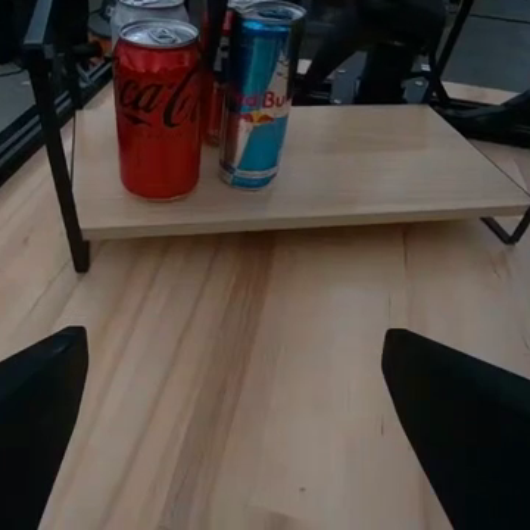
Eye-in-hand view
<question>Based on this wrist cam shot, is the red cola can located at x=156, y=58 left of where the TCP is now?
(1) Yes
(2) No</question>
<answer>(1)</answer>
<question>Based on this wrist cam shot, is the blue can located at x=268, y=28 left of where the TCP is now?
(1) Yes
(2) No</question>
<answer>(2)</answer>
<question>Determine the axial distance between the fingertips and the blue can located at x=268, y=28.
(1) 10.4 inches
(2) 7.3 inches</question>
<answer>(1)</answer>
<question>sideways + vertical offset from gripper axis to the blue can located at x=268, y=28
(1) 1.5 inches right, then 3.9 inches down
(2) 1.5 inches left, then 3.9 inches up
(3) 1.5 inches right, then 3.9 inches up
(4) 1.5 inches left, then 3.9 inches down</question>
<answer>(3)</answer>
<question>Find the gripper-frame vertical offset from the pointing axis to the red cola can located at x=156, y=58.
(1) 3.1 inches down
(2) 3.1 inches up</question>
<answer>(2)</answer>
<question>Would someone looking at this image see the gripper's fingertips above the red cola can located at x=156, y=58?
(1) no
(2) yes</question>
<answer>(1)</answer>
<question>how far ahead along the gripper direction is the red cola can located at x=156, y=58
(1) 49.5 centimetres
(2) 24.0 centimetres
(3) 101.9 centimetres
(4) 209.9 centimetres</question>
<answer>(2)</answer>
